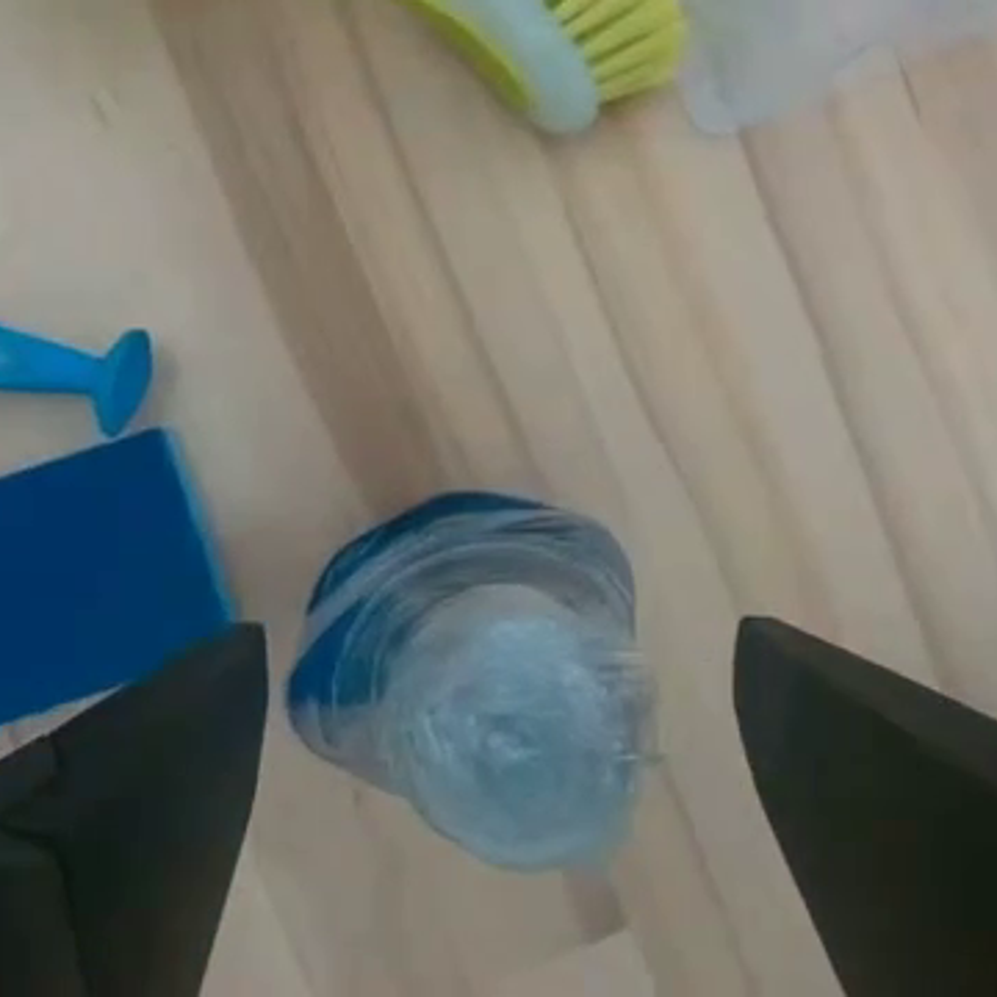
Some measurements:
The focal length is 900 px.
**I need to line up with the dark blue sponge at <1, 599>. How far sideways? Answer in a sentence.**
Measured sideways from the fingers, the position of the dark blue sponge at <1, 599> is 12.3 centimeters left.

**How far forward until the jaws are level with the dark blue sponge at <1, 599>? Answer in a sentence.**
The forward offset of the dark blue sponge at <1, 599> from the gripper's fingertips along the gripper's pointing direction is 11.8 centimeters.

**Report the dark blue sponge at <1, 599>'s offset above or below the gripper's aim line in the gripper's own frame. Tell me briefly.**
It's 5.2 centimeters down.

